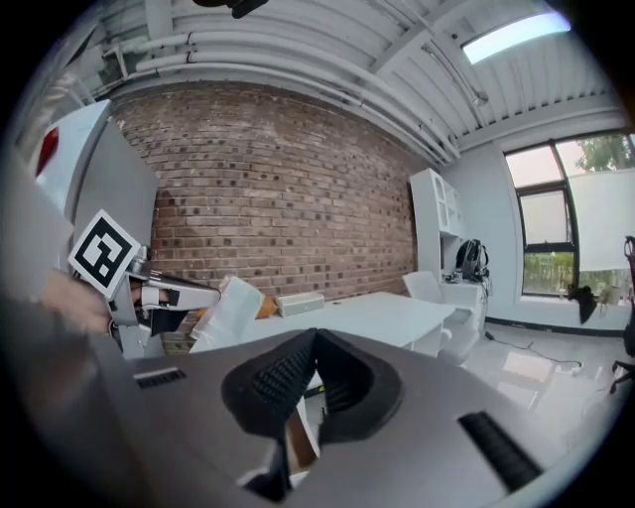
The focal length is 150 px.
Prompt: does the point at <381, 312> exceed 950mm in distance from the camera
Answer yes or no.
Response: no

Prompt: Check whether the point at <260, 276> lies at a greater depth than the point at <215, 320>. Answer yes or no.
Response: yes

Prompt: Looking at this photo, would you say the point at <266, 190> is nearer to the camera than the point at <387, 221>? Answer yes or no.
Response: yes

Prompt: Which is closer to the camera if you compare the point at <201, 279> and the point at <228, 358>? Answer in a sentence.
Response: Depth-wise, of the point at <201, 279> and the point at <228, 358>, the nearer is the point at <228, 358>.

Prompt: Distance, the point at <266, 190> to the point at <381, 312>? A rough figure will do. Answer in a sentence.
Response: Measured in 3D, the distance from the point at <266, 190> to the point at <381, 312> is 967mm.

